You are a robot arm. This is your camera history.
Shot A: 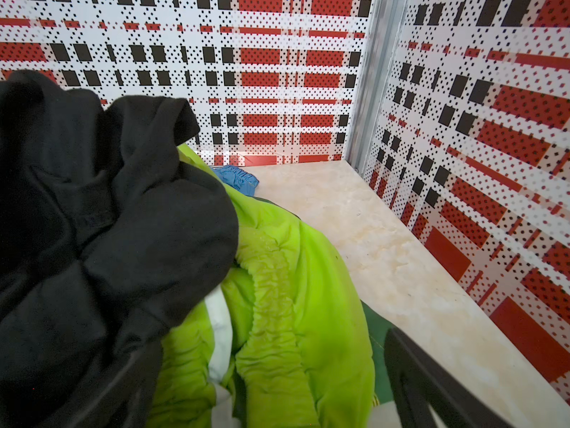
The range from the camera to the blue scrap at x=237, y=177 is 38.1 cm.
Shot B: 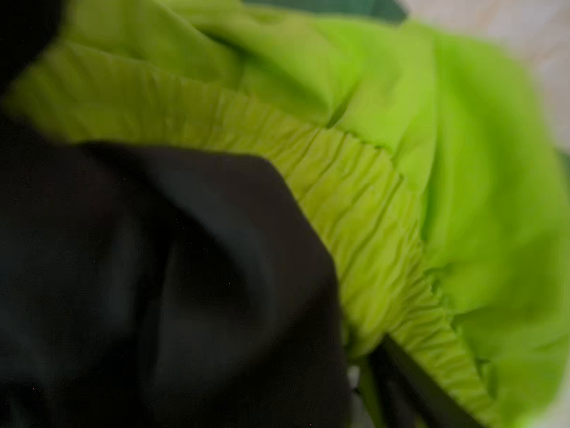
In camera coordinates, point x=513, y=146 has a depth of 8.8 cm.
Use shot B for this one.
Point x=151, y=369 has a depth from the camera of 5.6 cm.
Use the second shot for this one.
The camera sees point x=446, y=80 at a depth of 9.2 cm.
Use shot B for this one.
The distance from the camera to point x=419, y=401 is 6.1 cm.
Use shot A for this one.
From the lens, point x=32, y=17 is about 31.4 cm away.
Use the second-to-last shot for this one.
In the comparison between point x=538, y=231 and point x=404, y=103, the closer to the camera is point x=538, y=231.
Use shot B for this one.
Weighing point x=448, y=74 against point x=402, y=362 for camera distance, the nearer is point x=402, y=362.
